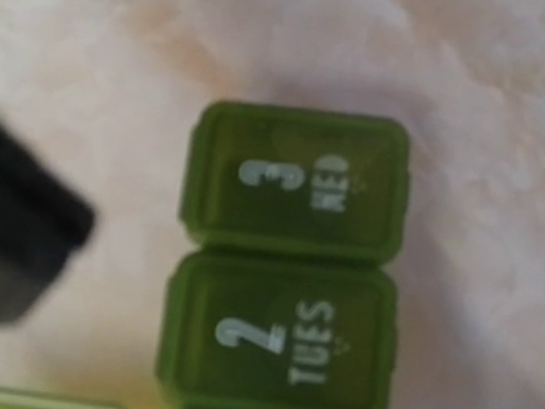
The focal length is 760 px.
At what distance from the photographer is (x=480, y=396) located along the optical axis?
0.491ft

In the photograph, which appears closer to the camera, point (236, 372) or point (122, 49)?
point (236, 372)

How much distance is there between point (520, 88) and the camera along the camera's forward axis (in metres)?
0.170

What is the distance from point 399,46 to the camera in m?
0.173

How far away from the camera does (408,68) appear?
171mm

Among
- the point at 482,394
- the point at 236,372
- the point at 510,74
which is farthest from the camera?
the point at 510,74

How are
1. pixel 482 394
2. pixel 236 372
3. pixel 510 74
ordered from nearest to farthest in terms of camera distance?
1. pixel 236 372
2. pixel 482 394
3. pixel 510 74

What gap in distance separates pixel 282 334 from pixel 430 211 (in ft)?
0.165

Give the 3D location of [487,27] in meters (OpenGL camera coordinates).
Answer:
(0.051, 0.042, -0.174)

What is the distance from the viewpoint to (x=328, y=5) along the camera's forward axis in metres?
0.176

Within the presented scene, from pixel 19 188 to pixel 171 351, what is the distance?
9.2cm

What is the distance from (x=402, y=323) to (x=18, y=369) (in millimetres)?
81

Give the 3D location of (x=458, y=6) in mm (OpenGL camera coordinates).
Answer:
(44, 47, -176)

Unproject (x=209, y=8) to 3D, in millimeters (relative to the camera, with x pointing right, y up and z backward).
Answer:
(-15, 46, -176)

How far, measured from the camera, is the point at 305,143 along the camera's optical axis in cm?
14.0

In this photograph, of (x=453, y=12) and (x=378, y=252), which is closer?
(x=378, y=252)

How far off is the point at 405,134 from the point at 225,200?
3.6cm

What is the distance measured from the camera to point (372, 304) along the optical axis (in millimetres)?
131

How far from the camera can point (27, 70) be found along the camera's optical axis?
0.172 meters

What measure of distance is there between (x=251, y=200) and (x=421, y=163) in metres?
0.047

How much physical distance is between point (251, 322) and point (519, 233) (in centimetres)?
6.6

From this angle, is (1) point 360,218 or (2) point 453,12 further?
(2) point 453,12

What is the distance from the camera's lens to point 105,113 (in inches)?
6.63
